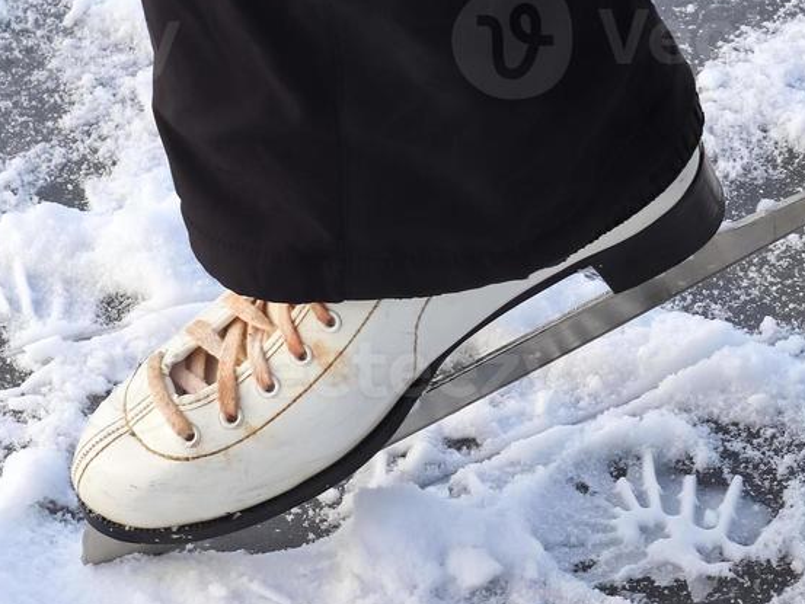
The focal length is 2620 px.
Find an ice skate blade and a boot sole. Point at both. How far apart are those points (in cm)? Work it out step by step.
Ice skate blade: at (504, 373), depth ≈ 93.4 cm
Boot sole: at (607, 268), depth ≈ 88.6 cm
Difference in the image plane ≈ 5.0 cm
Depth difference = 93.4 - 88.6 = 4.8 cm
Straight-line distance = √(difference in the image plane² + depth difference²) = √(5.0² + 4.8²) = 6.9 cm
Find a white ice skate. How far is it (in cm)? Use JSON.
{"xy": [354, 377], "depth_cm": 87.3}
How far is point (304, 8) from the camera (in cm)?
77.6
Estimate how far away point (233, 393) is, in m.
0.875
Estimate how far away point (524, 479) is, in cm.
91.9
